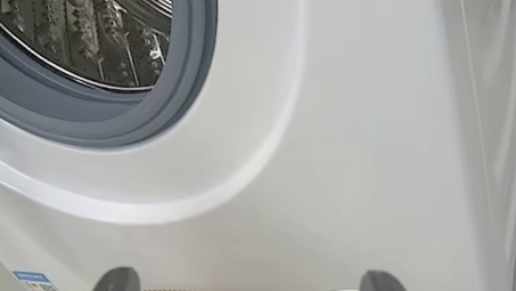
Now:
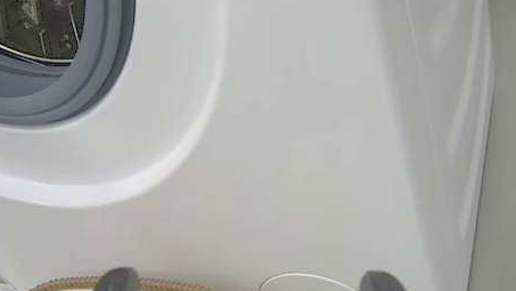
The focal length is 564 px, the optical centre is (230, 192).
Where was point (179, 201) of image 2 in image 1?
[240, 219]
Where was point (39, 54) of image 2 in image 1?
[102, 81]
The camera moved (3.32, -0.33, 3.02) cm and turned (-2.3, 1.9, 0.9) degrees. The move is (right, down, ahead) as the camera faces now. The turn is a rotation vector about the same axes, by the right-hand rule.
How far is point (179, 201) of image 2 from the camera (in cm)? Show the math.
Same point in image 1: (240, 219)
Lens distortion: small
Corrected for the turn = (240, 219) rotated by (2.3, -1.9, -0.9) degrees = (222, 196)
Shift in x = 222 - 179 = 43 px
Pixels from centre = 222 - 230 = -8 px
Depth = (focal length * move right - pixels from centre * move ahead) / shift = (564 * 3.32 - (-8) * 3.02) / 43 = (1872.48 - (-24.16)) / 43 = 1896.64 / 43 = 44.1 cm
